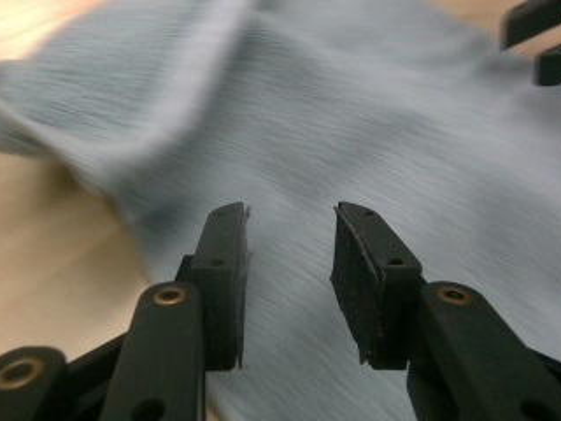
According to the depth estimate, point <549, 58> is 21.8 centimeters from the camera.
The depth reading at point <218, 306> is 7.2 centimeters.
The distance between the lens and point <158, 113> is 17.1 centimeters.
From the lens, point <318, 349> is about 13.1 centimeters away.
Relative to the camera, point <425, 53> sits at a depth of 27.8 centimeters.
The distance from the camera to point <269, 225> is 16.6 centimeters.
